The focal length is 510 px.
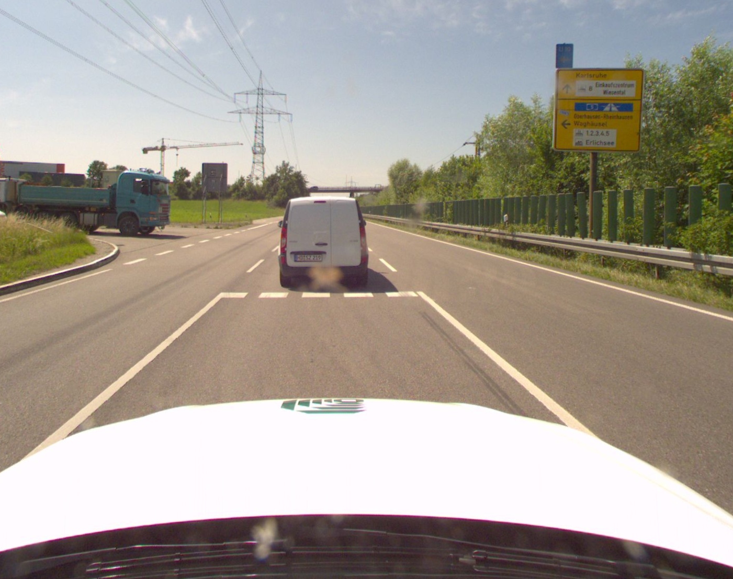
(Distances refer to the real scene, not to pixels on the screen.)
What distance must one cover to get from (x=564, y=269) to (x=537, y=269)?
2.07ft

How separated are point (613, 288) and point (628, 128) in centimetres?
805

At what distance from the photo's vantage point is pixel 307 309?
304 inches

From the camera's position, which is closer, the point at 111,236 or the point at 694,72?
the point at 694,72

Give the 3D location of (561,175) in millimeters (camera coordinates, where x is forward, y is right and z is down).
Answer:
(20470, 7562, -4510)

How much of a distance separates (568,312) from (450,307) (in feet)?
5.42

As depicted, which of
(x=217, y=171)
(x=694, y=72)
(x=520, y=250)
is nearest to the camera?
(x=694, y=72)

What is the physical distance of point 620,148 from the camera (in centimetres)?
1568

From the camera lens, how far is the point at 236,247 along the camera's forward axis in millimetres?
19662

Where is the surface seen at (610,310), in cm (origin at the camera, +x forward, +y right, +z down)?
(785, 345, 25)

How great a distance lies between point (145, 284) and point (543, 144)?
1724cm

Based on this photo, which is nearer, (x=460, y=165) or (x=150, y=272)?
(x=150, y=272)

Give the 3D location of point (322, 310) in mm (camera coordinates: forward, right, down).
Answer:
(7758, -710, 294)

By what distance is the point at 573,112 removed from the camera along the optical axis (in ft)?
51.1

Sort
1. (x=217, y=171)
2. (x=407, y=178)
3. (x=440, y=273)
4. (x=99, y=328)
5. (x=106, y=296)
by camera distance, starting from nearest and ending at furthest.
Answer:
1. (x=99, y=328)
2. (x=106, y=296)
3. (x=440, y=273)
4. (x=217, y=171)
5. (x=407, y=178)

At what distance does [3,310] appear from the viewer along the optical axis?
743cm

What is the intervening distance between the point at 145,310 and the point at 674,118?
1816 centimetres

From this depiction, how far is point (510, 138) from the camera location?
1052 inches

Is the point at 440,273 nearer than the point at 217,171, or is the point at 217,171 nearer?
the point at 440,273

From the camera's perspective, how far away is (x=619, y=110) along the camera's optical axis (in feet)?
50.8

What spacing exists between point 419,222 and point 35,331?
29500 mm

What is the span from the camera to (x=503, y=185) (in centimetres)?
2572

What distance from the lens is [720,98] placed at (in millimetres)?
14411
